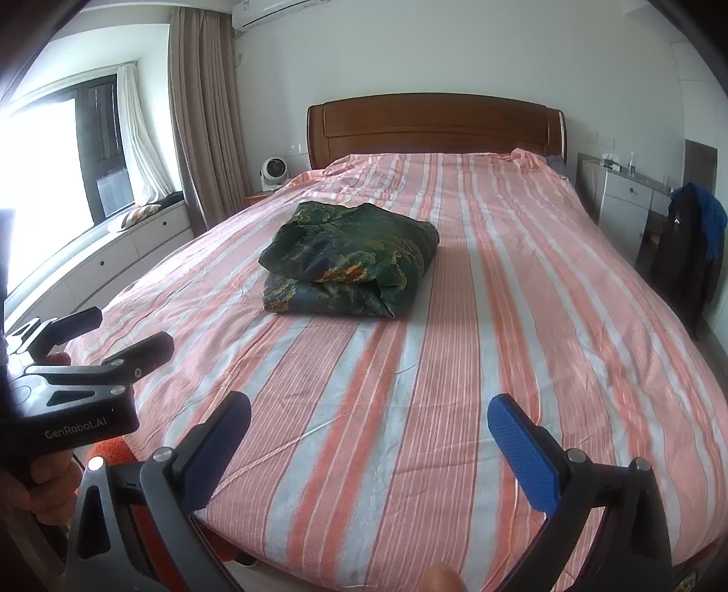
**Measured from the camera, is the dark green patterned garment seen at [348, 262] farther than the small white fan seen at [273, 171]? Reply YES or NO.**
NO

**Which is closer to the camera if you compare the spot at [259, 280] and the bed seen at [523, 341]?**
The bed seen at [523, 341], it seems.

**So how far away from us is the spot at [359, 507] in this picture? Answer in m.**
The camera is 0.229 m from the spot at [359, 507].

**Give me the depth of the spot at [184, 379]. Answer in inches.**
Estimated at 14.4 in.

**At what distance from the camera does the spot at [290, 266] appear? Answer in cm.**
Somewhere near 45.5 cm.

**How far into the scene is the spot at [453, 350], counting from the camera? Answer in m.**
Maybe 0.399 m.

